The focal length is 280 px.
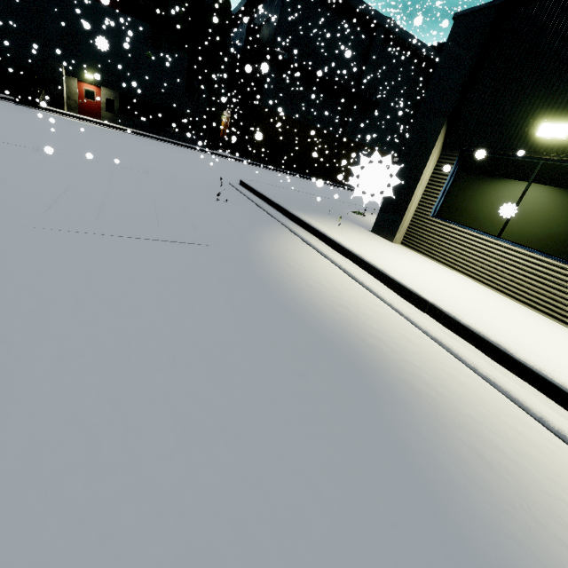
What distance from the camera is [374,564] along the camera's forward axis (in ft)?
4.14

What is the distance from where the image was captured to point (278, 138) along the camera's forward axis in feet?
96.7

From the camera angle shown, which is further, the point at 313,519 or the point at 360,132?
the point at 360,132

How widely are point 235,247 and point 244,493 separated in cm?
366

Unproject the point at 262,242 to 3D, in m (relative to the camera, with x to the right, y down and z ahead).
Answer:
(-0.40, -0.76, 5.25)

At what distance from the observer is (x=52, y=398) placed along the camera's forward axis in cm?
156

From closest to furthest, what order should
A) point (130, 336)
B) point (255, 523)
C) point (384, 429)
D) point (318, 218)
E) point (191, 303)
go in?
point (255, 523)
point (384, 429)
point (130, 336)
point (191, 303)
point (318, 218)

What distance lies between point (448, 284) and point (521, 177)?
2.49 m

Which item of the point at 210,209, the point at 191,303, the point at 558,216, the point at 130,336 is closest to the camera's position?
the point at 130,336

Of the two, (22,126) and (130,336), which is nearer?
(130,336)

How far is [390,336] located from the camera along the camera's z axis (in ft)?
10.6

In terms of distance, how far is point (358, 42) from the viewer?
28.2 meters

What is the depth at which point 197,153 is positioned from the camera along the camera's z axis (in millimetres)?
22578

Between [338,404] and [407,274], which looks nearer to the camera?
[338,404]

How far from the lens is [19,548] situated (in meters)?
1.03

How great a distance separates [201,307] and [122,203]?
11.7 feet

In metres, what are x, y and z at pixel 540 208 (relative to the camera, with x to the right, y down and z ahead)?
(4.51, -1.33, 4.99)

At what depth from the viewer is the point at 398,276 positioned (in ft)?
14.7

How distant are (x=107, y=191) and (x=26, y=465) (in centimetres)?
562

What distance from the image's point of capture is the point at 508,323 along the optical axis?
12.9 ft

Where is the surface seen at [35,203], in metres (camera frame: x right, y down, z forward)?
(-3.52, -1.14, 4.02)

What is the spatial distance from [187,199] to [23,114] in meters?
14.5

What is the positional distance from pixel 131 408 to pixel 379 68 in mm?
38787
